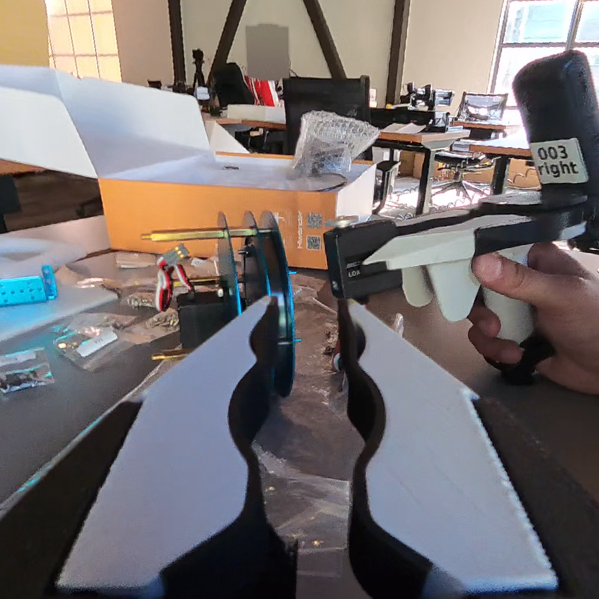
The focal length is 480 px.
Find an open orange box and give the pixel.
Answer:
[208,212]

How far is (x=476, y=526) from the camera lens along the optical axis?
6.6cm

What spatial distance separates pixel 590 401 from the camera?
1.072 ft

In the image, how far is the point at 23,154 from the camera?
0.62 m

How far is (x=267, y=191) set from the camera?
549 mm

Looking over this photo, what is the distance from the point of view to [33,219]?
373.3 centimetres

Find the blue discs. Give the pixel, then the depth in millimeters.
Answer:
[279, 271], 275 millimeters

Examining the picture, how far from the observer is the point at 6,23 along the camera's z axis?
1.24m

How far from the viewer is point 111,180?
59.5 centimetres

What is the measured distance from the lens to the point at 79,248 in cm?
58.0
